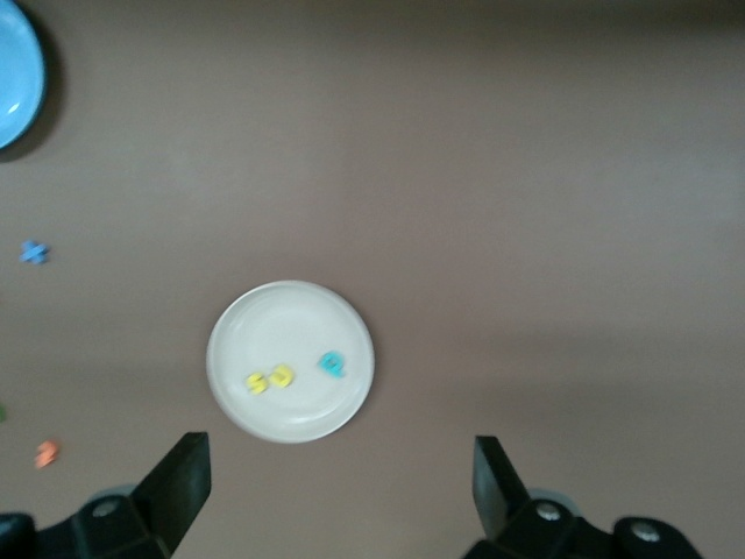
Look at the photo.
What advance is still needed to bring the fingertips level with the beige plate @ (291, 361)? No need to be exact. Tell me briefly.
About 39cm along the axis.
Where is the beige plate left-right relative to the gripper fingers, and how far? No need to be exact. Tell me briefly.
It comes to 9cm left.
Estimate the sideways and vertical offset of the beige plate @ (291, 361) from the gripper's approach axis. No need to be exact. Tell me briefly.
Go 9cm left and 9cm down.
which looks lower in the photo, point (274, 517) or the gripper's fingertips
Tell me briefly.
In the photo, point (274, 517) appears lower than the gripper's fingertips.
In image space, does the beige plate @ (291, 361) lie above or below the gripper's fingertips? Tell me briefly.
The beige plate @ (291, 361) appears above the gripper's fingertips in the picture.
